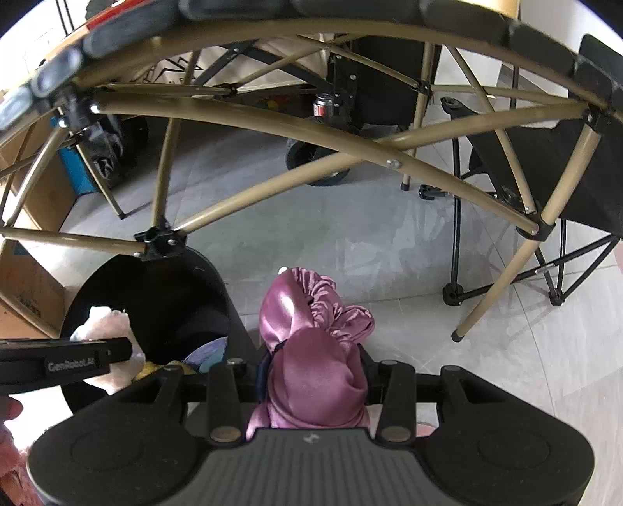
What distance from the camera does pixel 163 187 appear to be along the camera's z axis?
0.841ft

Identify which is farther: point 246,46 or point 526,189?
point 246,46

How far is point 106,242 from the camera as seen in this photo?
22.2 cm

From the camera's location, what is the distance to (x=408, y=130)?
0.176 m

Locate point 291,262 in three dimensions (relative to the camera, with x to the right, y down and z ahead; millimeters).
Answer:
(-45, -38, 607)

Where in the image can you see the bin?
(212, 280)

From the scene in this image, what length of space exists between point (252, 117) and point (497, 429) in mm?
177

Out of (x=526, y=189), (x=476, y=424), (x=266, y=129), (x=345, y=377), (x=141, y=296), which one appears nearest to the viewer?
(x=476, y=424)

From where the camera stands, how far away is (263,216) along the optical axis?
2.236 feet

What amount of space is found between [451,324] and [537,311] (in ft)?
0.810

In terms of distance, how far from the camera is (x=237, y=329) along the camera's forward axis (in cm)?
24.6

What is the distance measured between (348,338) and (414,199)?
670mm

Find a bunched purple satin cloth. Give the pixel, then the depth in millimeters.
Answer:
(312,362), 97 millimeters

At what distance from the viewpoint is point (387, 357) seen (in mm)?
489

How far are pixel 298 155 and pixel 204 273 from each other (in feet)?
1.547

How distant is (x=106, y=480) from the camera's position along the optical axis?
0.033 meters

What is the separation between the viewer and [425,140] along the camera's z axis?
0.576 feet

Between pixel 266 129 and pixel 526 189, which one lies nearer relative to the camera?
pixel 266 129

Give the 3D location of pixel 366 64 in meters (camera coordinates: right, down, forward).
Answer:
(0.099, -0.402, 0.421)
